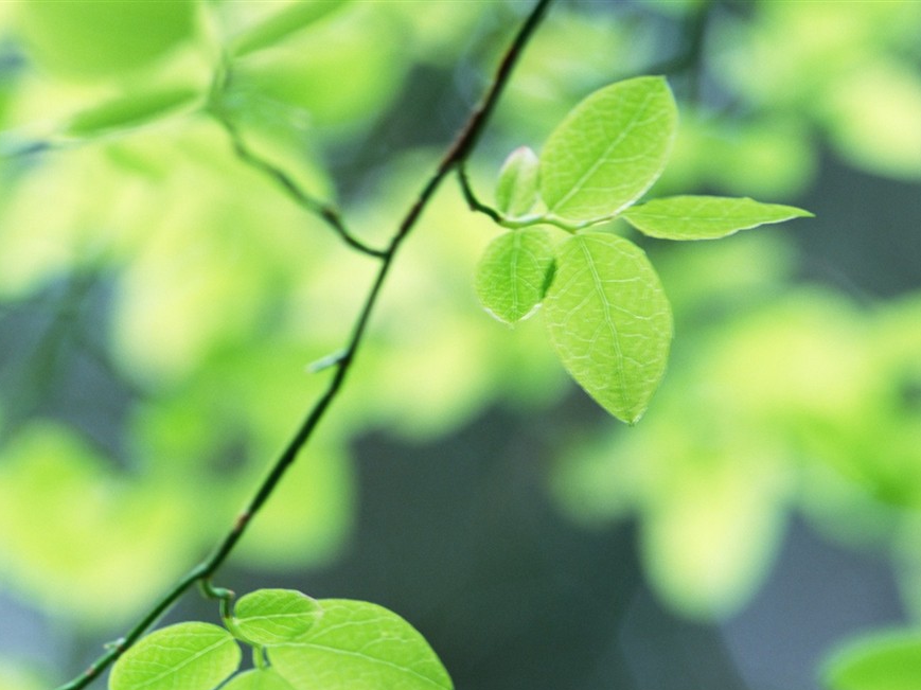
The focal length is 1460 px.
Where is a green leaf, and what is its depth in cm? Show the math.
Location: (609, 322)
Edge pixels: (588, 232), (633, 422)
Size in pixels = √((633 − 588)² + (422 − 232)²) = 195 px
Actual size ≈ 2.5 cm
Depth = focal length × actual size / size in pixels = 1460 × 2.5 / 195 = 18.7 cm
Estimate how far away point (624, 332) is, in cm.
18.7
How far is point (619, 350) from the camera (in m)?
0.186
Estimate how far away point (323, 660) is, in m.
0.201
